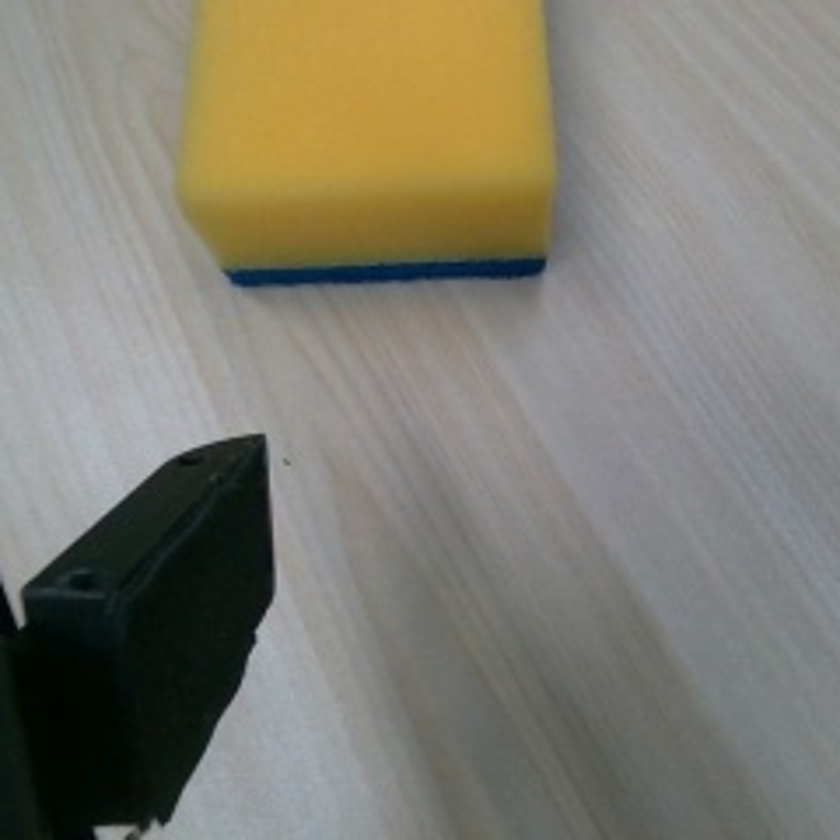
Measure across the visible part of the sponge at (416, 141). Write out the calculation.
Real span ≈ 6.8 cm
Endpoints: (183, 141), (551, 141)
Apparent span = 551 - 183 = 368 px
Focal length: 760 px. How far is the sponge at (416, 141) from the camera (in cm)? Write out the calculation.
Distance = focal length * real span / apparent span = 760 * 6.8 / 368 = 14.0 cm
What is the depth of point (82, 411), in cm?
16.2
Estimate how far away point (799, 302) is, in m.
0.17
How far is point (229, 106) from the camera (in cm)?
14.1
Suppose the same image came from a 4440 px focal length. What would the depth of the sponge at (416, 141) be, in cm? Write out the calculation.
Distance = focal length * real span / apparent span = 4440 * 6.8 / 368 = 82.0 cm
